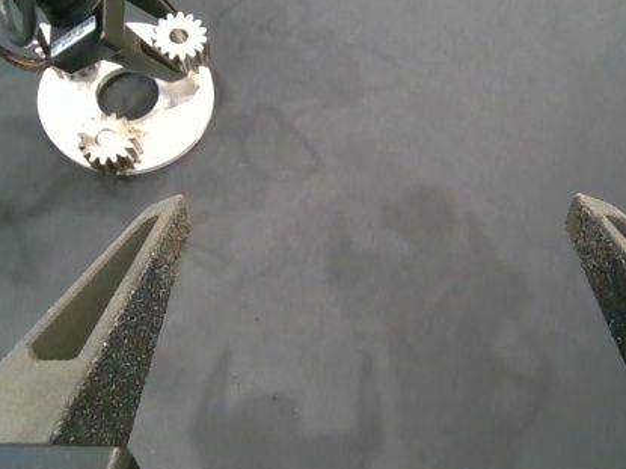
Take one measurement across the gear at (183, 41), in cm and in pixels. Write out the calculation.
Actual size ≈ 3.9 cm
Edges: (169, 60), (200, 21)
Apparent size = √((200 - 169)² + (60 - 21)²) = 50 px
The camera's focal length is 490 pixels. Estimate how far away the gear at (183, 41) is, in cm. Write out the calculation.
Depth = focal length × actual size / apparent size = 490 × 3.9 / 50 = 38.2 cm
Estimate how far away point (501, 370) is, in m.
0.380
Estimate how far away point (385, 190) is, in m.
0.410
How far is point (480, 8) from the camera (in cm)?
47.5
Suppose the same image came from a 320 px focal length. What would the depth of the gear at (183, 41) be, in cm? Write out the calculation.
Depth = focal length × actual size / apparent size = 320 × 3.9 / 50 = 25.0 cm
